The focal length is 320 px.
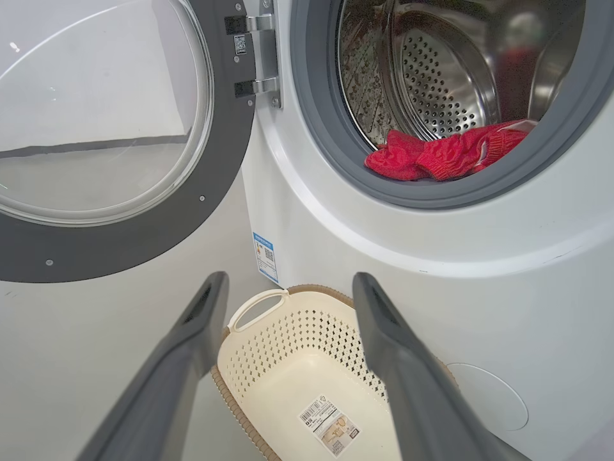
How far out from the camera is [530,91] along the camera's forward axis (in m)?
0.544

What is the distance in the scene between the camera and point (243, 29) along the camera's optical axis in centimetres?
38.5

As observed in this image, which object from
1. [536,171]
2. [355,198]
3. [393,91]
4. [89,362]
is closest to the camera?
[536,171]

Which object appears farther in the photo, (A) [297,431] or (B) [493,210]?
(A) [297,431]

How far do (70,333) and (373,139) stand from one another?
2.240ft

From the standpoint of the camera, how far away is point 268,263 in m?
0.674

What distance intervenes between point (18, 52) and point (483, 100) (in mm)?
700

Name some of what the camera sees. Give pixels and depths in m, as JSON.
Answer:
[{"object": "clothes", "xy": [434, 157], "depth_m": 0.400}]

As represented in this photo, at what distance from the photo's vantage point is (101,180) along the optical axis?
36.5cm

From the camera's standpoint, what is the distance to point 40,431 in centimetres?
42.7

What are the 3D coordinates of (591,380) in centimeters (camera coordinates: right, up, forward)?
(26.8, -14.2, 30.7)

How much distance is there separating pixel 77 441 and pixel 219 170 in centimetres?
45.0

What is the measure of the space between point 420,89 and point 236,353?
1.987 ft

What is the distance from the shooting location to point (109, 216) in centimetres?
37.7

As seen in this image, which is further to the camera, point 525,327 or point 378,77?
point 378,77

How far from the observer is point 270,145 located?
1.614 ft

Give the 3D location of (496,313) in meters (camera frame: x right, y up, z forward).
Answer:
(0.201, -0.088, 0.349)

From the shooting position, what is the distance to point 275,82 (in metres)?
0.443
